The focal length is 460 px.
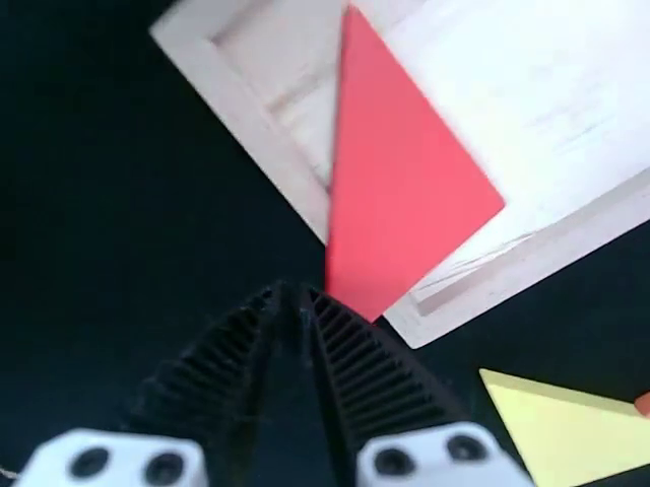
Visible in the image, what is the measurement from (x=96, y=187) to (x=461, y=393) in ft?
0.480

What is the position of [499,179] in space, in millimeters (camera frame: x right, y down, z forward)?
(55, -17, 141)

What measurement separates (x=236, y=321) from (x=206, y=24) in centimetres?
7.6

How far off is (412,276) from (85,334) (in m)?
0.113

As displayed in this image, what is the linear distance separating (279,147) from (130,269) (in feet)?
0.210

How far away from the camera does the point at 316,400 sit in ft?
0.577

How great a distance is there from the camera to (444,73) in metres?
0.128

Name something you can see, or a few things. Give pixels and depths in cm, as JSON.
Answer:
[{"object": "red triangle", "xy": [395, 193], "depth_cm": 13.7}, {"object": "yellow triangle", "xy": [569, 435], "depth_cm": 18.2}]

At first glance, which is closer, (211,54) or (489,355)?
(211,54)

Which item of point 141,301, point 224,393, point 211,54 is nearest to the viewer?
point 224,393

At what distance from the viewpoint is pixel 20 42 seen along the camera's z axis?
0.399 ft

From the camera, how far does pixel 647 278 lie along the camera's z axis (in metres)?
0.158

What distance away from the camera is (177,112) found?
0.130m

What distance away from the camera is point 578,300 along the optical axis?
0.161 metres

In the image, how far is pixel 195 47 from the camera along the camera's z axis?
0.395 ft

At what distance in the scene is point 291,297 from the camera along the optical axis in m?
0.140

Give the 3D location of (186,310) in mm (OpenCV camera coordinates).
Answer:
(-45, 25, 157)

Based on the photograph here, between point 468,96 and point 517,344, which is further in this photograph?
point 517,344
